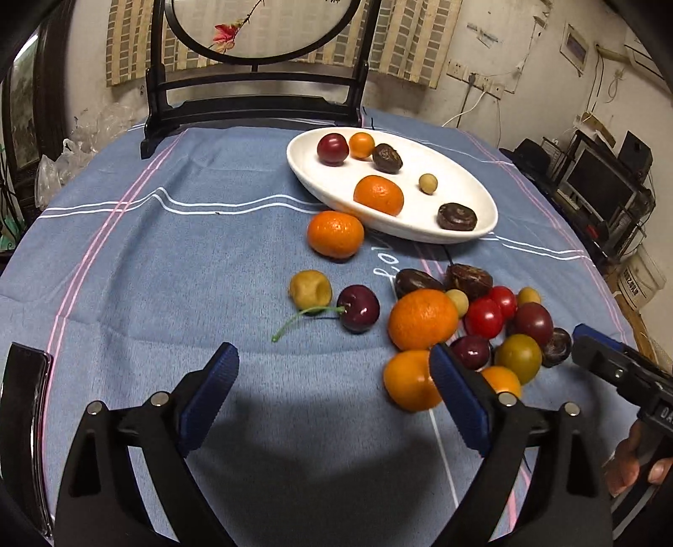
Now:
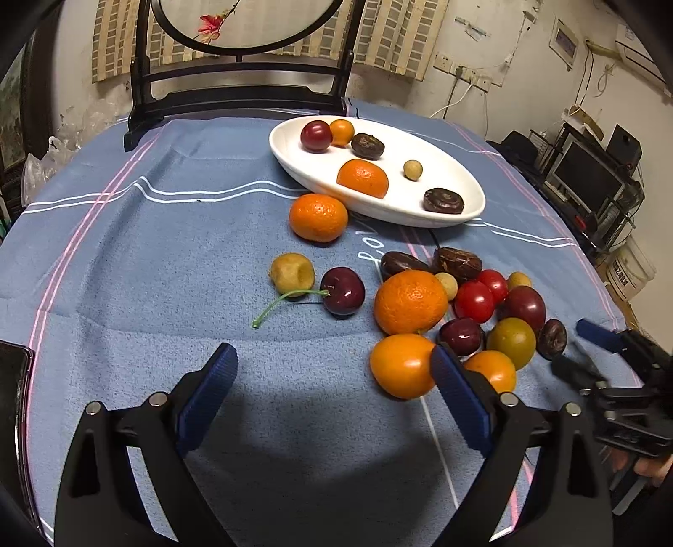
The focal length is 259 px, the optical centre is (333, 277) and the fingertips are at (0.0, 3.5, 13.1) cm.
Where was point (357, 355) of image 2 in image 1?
[370, 369]
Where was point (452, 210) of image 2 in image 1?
[465, 226]
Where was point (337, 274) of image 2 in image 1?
[354, 291]
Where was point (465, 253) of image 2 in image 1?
[477, 270]
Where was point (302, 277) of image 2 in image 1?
[320, 294]
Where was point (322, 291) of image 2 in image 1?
[339, 307]
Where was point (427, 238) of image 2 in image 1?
[441, 253]
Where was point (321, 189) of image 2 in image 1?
[338, 206]
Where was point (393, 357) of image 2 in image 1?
[405, 370]
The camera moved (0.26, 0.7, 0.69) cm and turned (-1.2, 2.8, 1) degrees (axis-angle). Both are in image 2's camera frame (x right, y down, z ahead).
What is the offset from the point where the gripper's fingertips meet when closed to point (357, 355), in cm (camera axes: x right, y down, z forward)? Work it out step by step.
Same point in image 1: (370, 369)
Lens distortion: small
Corrected for the turn = (370, 369) rotated by (1.2, -2.8, -1) degrees = (358, 362)
Shift in y = 362 - 355 = 7 px, too small to triangulate
Estimated depth ≈ 14.4 cm
Right of the camera ≈ 1.4 cm
Down from the camera ≈ 4.5 cm
From the fingertips = (right, down, depth) - fingertips = (1.4, 4.5, 14.4) - (0.0, 3.5, 13.1) = (1.4, 1.0, 1.3) cm
Is that point where the fingertips would close? maybe
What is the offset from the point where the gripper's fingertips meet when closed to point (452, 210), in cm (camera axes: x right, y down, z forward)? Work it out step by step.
Same point in image 1: (465, 226)
Lens distortion: too large to triangulate
Estimated depth ≈ 22.7 cm
Right of the camera ≈ 11.7 cm
Down from the camera ≈ -6.5 cm
From the fingertips = (right, down, depth) - fingertips = (11.7, -6.5, 22.7) - (0.0, 3.5, 13.1) = (11.7, -10.0, 9.6) cm
Is that point where the fingertips would close? no
